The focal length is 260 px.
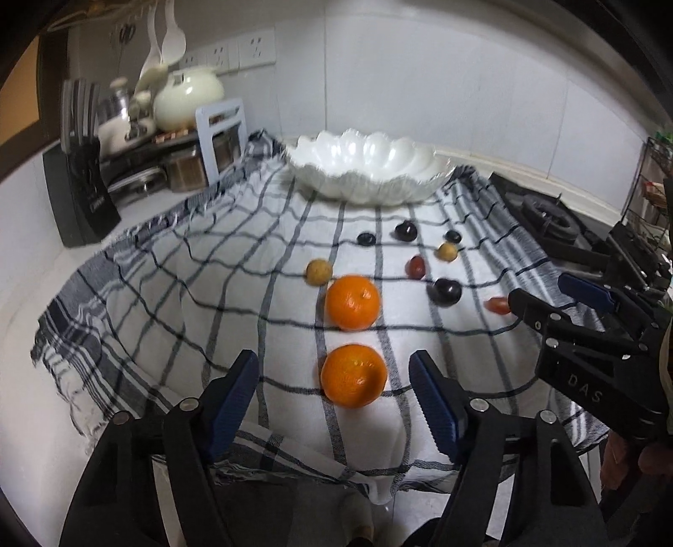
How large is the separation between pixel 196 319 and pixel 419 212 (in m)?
0.330

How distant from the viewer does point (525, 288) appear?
0.788 ft

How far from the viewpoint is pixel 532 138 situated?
0.415 meters

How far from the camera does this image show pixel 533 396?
0.157 metres

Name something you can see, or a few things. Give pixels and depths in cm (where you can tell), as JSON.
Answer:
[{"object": "knife block", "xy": [80, 198]}, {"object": "checked cloth", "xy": [177, 303], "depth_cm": 23.8}, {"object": "tan round fruit", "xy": [319, 272], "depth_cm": 24.5}]

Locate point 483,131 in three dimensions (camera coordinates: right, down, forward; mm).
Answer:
(347, -356, 444)

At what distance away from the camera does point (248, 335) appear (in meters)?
0.212

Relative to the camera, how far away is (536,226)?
30.0 cm

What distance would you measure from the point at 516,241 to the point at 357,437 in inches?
11.89

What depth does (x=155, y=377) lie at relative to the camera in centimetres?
17.7

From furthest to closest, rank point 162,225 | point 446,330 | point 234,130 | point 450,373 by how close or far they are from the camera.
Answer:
point 234,130 > point 162,225 > point 446,330 > point 450,373

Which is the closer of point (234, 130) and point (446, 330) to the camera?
point (446, 330)

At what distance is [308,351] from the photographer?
0.204 m

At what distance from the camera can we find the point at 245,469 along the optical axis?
0.450 ft

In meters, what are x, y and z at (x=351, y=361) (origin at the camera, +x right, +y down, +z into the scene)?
(0.011, 0.049, 0.161)

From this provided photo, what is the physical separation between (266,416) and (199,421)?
0.110m

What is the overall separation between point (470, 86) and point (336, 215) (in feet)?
1.458

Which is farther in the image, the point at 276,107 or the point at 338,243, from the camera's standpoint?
the point at 276,107
